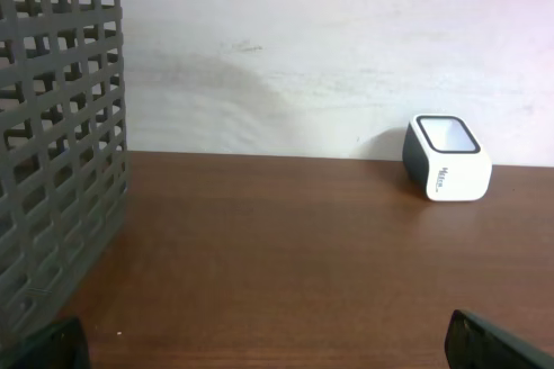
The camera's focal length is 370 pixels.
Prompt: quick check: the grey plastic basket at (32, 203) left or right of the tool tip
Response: left

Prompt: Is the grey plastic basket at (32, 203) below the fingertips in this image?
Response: no

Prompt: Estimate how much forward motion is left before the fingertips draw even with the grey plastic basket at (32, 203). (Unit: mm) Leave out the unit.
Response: 157

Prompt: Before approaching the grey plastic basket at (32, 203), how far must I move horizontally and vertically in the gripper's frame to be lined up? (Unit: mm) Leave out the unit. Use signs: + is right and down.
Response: [-166, 40]

